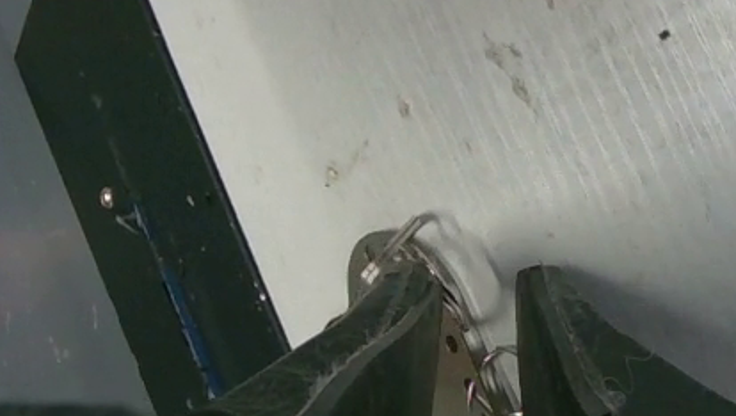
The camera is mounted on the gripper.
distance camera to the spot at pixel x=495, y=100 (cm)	14.6
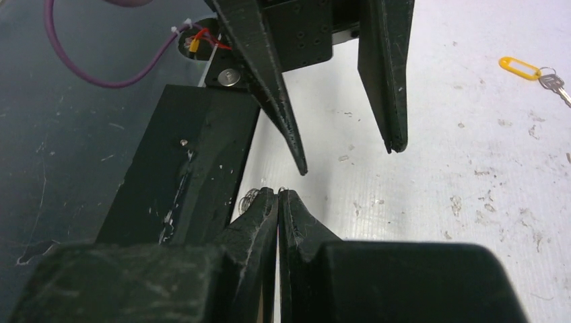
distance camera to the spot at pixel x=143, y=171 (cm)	33.9
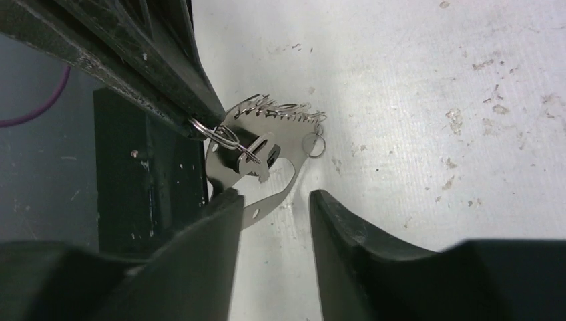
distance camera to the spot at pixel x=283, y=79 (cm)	27.7
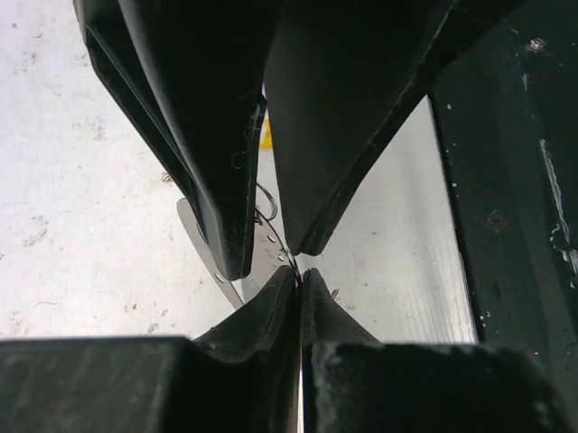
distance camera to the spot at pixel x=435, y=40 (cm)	6.5
